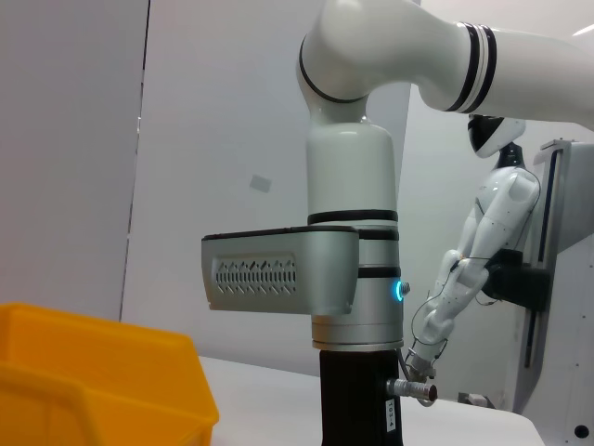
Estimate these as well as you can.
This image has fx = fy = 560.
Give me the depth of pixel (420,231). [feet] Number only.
8.5
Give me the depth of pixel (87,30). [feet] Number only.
2.4
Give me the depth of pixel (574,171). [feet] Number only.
6.3
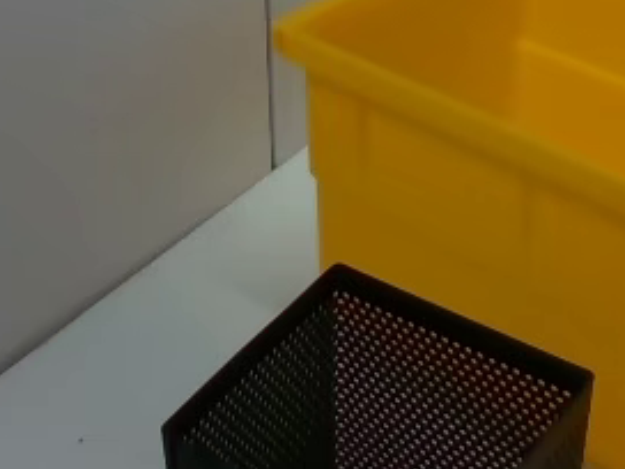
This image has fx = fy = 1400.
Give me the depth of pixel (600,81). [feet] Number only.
1.7
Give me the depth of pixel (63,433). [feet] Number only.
1.5
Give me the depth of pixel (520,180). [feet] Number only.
1.3
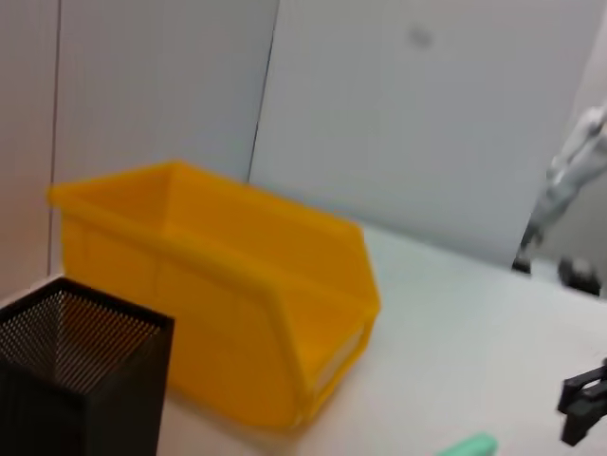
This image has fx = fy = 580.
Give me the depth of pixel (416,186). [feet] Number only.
2.7
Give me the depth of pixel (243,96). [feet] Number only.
2.7
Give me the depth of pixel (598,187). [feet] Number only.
7.6
